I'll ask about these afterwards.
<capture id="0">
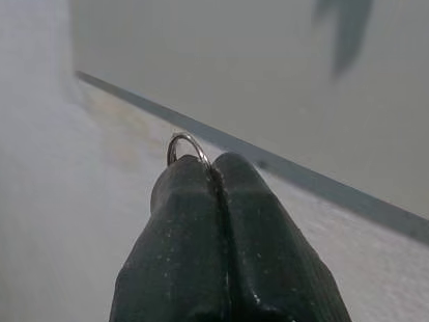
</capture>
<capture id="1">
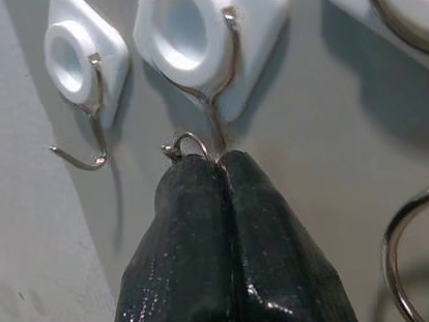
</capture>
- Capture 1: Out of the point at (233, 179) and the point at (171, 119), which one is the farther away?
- The point at (171, 119) lies farther out.
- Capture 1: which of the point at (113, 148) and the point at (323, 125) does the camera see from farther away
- Looks like the point at (113, 148).
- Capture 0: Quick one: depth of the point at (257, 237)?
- I'd estimate 2.7in.
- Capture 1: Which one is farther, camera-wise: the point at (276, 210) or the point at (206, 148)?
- That would be the point at (206, 148).
